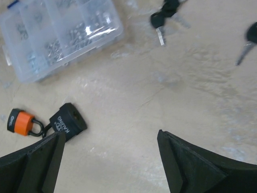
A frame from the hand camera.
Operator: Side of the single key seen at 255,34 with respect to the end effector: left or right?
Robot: right
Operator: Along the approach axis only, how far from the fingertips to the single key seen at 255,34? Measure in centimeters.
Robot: 14.5
